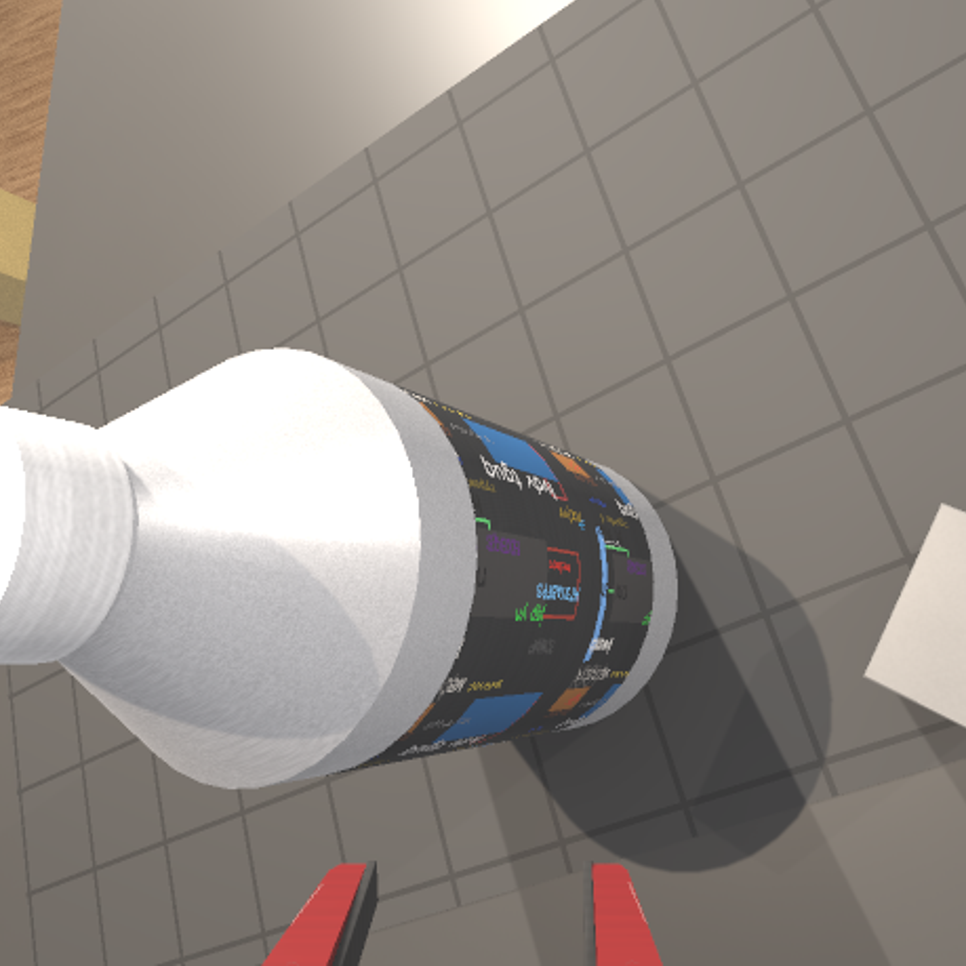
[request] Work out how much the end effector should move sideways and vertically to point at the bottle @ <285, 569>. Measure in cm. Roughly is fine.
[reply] left: 3 centimeters, then up: 2 centimeters
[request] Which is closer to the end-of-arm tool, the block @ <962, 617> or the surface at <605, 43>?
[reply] the block @ <962, 617>
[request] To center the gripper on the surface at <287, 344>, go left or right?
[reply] left
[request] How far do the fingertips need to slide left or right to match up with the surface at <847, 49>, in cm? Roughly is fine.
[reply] right: 8 centimeters
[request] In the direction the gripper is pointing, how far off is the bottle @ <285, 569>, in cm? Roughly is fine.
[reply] 3 centimeters
